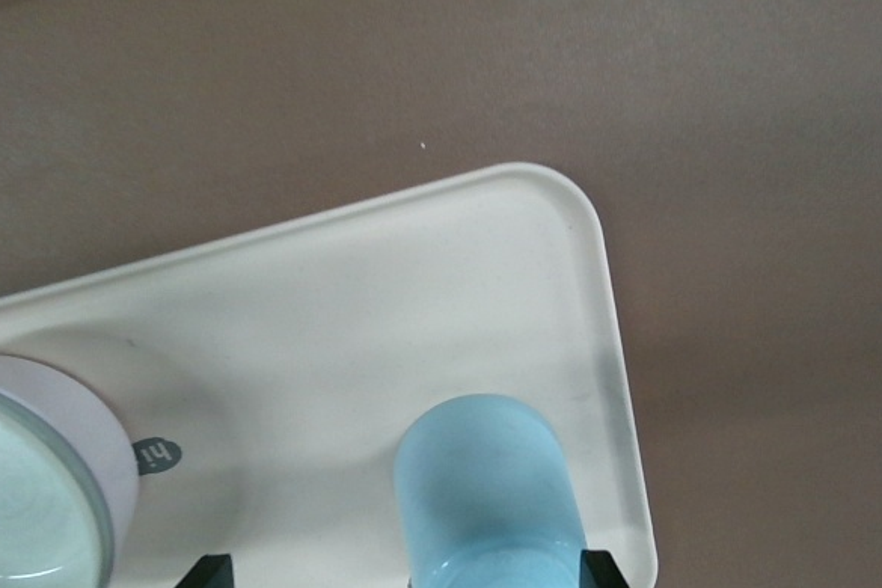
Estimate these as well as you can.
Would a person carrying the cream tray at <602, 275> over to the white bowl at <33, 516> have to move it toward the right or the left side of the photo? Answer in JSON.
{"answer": "left"}
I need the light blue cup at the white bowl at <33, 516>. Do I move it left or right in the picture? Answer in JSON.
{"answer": "left"}
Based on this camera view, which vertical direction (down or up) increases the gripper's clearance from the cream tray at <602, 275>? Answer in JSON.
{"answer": "down"}
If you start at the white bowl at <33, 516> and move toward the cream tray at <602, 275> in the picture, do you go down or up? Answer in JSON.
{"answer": "up"}
